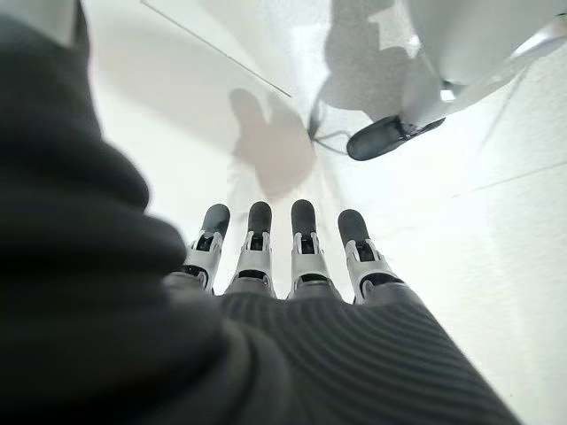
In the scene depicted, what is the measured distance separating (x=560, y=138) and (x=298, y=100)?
46.0cm

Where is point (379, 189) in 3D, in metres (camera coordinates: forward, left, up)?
(0.544, -0.245, 0.053)

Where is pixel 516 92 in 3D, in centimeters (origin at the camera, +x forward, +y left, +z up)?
(44.1, -43.8, 20.9)

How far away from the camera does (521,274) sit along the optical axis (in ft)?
1.592

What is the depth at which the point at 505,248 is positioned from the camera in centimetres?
48.6

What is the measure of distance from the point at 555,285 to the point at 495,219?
0.531 feet

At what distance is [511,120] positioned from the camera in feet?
1.476

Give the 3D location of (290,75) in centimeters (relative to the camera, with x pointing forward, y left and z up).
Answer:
(55.7, -6.2, 29.3)

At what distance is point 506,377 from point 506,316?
141 mm

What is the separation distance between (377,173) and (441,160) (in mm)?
112

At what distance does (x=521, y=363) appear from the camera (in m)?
0.514

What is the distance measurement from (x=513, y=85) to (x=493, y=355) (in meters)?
0.521

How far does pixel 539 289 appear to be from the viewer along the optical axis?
47.9 cm

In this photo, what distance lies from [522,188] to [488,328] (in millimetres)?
283

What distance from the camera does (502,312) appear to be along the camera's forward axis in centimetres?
51.0

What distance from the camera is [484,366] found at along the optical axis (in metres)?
0.543

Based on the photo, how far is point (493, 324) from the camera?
0.519m

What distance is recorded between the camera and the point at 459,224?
1.658 ft
